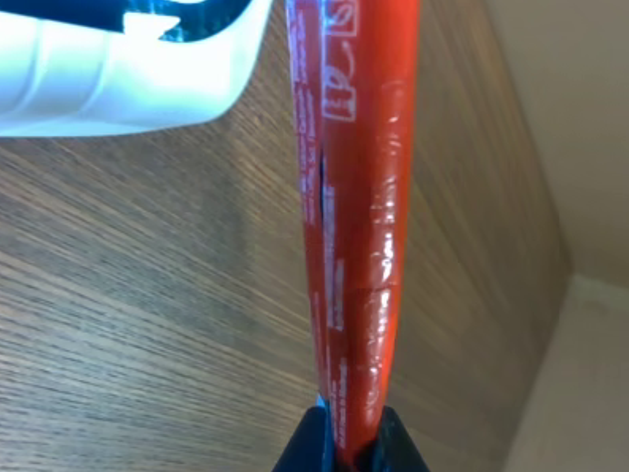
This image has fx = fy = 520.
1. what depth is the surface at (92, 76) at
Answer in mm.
87 mm
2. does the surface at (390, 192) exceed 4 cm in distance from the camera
yes
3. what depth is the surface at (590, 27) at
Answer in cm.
28.7 cm
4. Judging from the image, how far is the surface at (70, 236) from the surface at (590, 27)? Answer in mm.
293 mm
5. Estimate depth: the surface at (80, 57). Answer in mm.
84 mm
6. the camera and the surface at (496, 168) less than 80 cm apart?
yes
